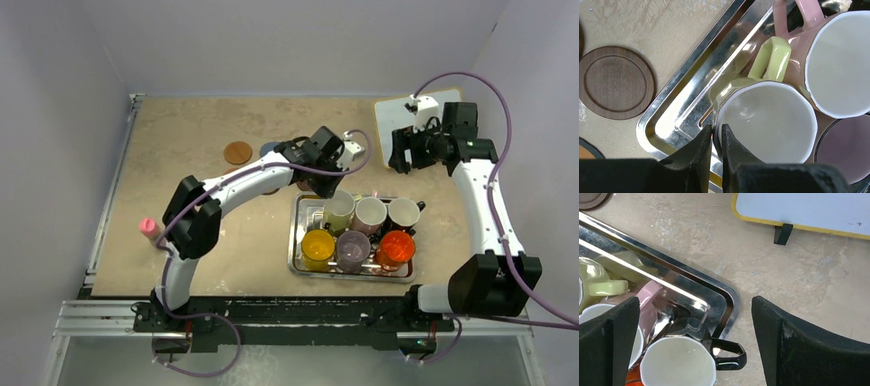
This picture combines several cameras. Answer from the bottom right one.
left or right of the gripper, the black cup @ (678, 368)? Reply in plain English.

Horizontally, the black cup @ (678, 368) is offset from the gripper to the left.

